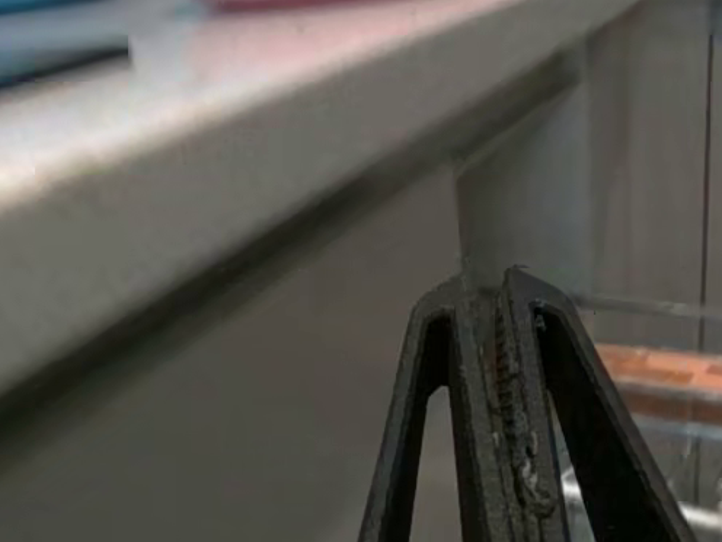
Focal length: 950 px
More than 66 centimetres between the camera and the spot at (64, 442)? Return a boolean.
false
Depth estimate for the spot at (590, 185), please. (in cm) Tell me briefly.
Relative to the camera, the spot at (590, 185) sits at a depth of 77.5 centimetres.
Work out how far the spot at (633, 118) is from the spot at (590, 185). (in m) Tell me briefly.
The distance from the spot at (633, 118) to the spot at (590, 185) is 0.083 metres.
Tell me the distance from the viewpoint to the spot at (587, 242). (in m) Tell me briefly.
The spot at (587, 242) is at a depth of 0.789 metres.
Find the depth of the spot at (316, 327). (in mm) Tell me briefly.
The range from the camera to the spot at (316, 327) is 393 millimetres.
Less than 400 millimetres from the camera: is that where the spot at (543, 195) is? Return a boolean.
false
